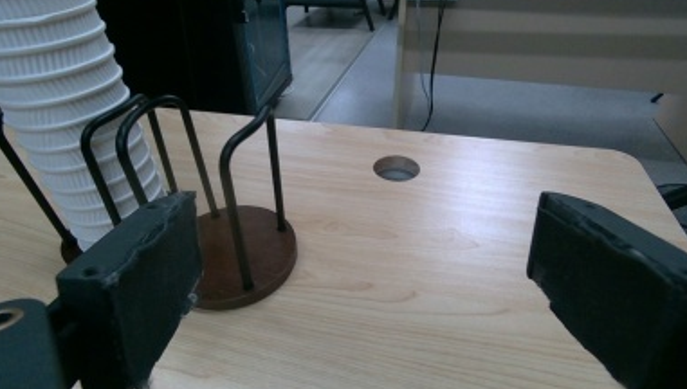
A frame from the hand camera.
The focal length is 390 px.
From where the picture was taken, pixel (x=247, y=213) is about 0.349 m away.
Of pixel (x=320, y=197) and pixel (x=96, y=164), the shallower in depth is pixel (x=96, y=164).
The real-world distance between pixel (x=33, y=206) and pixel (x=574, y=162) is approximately 0.565 m.
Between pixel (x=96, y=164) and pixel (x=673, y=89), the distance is 1.697 m.
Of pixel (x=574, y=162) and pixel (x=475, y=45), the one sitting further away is pixel (x=475, y=45).
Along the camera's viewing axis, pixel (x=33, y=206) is 0.385 m out.
